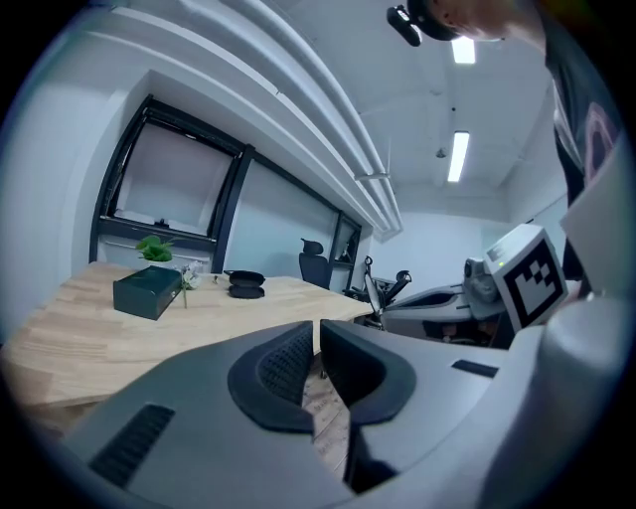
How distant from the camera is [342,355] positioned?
7.8 centimetres

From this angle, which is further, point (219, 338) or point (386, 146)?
point (386, 146)

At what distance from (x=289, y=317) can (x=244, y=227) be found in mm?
1060

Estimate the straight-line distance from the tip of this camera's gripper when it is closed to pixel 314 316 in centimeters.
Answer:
54.3

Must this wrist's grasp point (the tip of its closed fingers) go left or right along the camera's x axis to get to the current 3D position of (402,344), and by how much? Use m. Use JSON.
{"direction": "right", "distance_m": 0.037}

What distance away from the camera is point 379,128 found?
206.4 centimetres

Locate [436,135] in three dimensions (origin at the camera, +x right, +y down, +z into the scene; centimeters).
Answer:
(204.4, -196.2, 175.9)

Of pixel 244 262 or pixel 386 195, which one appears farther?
pixel 386 195

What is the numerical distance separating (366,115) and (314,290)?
8.742 feet

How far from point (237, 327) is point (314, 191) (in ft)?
6.013

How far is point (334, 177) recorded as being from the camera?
5.624 feet

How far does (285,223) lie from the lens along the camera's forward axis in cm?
168.3

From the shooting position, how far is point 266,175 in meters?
1.373

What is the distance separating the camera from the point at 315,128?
3.596 feet

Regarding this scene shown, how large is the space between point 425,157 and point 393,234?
6.478 ft

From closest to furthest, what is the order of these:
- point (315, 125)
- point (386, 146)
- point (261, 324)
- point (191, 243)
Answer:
point (261, 324), point (191, 243), point (315, 125), point (386, 146)

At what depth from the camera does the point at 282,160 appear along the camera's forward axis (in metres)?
1.292

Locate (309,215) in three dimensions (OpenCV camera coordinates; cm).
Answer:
(-10.2, -47.1, 197.4)

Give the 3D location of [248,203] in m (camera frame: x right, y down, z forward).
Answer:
(-0.637, -0.439, 1.292)

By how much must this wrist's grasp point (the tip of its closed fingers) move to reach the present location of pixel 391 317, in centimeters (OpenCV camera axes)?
(7.2, 2.0, 3.5)

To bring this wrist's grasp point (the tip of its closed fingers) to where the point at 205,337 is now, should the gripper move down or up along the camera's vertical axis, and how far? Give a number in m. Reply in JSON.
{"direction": "down", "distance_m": 0.167}

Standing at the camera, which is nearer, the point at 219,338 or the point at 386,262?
the point at 219,338

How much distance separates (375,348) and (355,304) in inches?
35.22

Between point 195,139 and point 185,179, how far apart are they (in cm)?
31.0

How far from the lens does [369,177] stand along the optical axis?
61.75 inches

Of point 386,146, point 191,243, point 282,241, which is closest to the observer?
point 191,243

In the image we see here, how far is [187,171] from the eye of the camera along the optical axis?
85.2 cm
